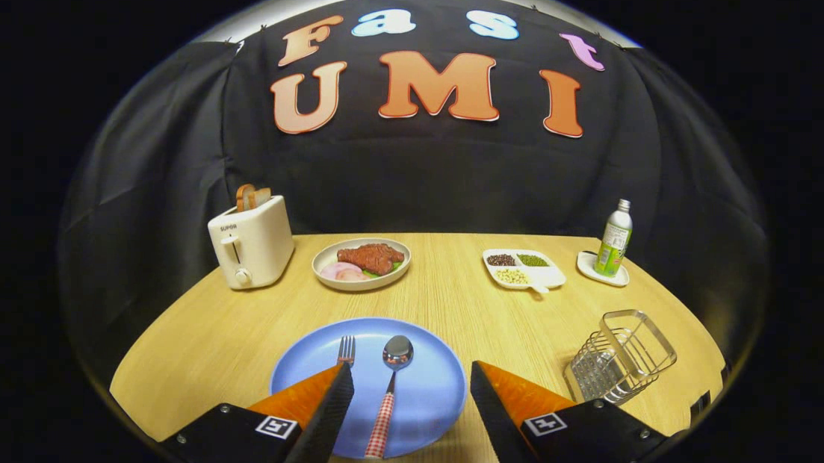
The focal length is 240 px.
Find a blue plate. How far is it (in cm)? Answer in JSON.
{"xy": [430, 381], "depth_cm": 23.7}
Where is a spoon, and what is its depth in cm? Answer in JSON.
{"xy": [397, 352], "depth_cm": 26.2}
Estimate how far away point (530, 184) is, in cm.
66.7
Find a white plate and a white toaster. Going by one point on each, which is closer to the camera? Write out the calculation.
White plate: pixel (324, 258), depth ≈ 50.7 cm
White toaster: pixel (251, 234), depth ≈ 36.3 cm
Compare the depths: 36.3 < 50.7
Closer: white toaster
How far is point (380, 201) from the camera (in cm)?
73.5
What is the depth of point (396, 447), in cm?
16.1
